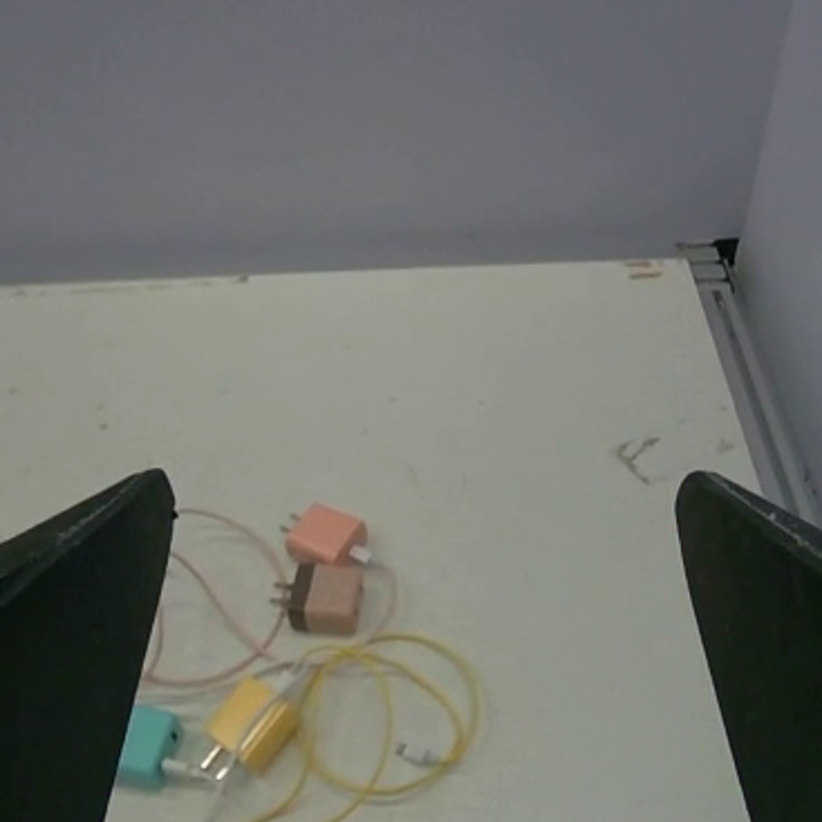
lateral gap from the fingertips to the yellow plug @ (256, 720) ... 102 millimeters left
the yellow plug @ (256, 720) depth along approach from the jaw tips ... 98 millimeters
